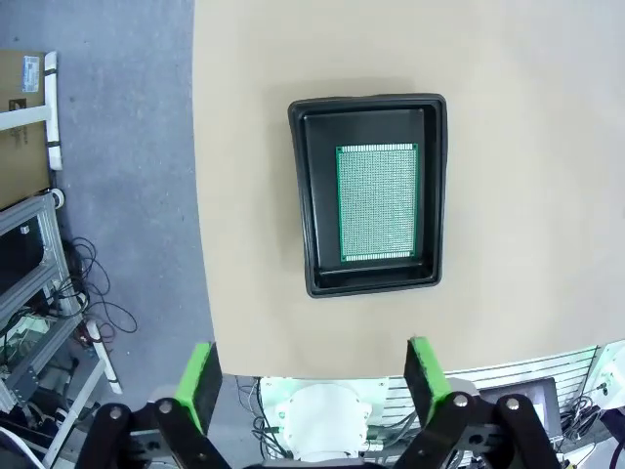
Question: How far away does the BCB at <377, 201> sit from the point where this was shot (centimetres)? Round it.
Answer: ~35 centimetres.

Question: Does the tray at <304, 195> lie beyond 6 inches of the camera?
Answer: Yes.

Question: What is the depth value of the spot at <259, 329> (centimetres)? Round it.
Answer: ~41 centimetres.

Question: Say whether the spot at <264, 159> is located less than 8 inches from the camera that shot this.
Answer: No.

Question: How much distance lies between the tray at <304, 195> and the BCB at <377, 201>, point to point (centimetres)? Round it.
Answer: ~8 centimetres.

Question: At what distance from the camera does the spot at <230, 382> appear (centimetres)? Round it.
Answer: ~162 centimetres.

